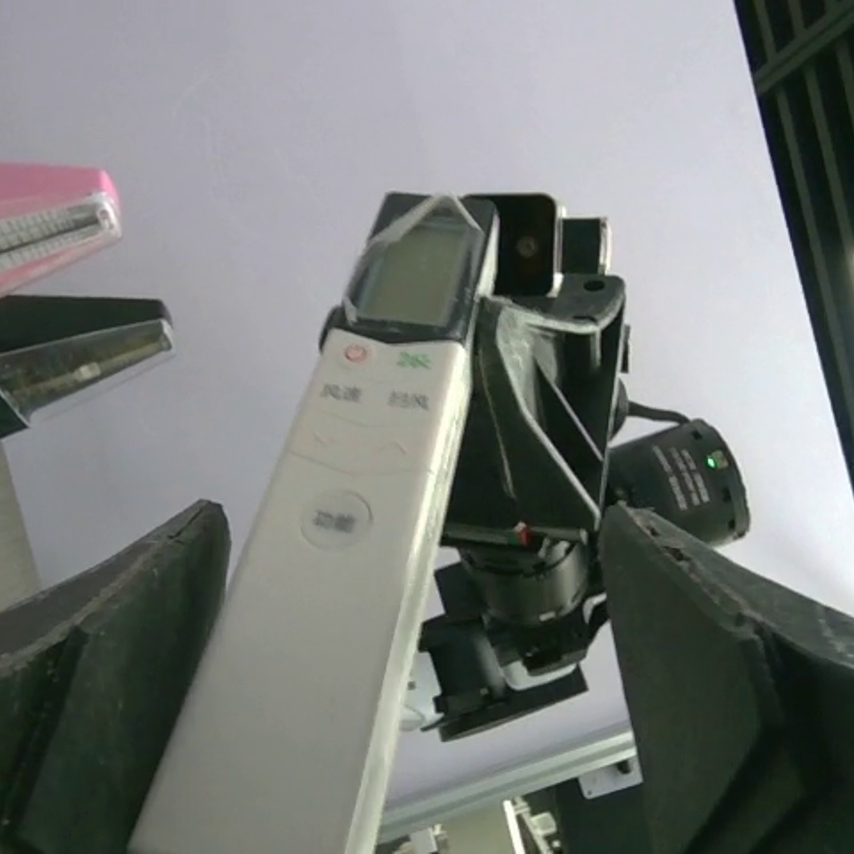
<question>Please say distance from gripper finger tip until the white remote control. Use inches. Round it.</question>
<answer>2 inches</answer>
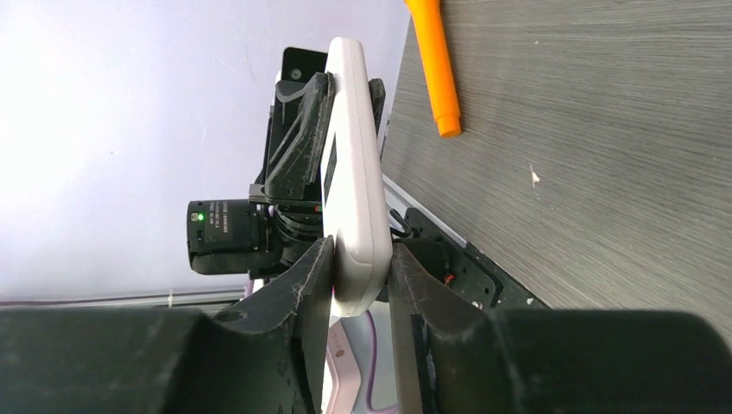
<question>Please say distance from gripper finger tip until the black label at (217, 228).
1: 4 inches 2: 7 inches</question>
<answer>2: 7 inches</answer>
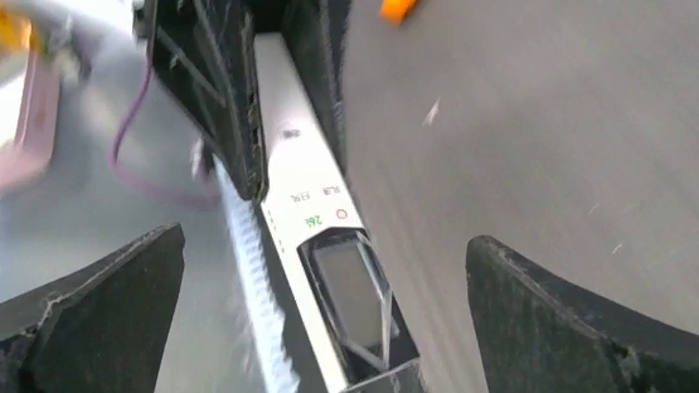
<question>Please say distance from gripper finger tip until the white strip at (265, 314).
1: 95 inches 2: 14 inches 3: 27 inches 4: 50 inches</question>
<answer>2: 14 inches</answer>
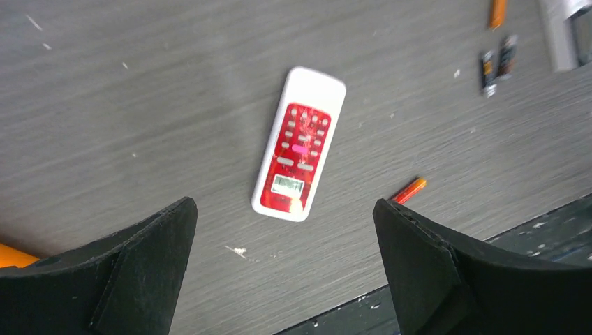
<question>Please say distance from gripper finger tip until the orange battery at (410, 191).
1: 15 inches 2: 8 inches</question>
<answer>2: 8 inches</answer>
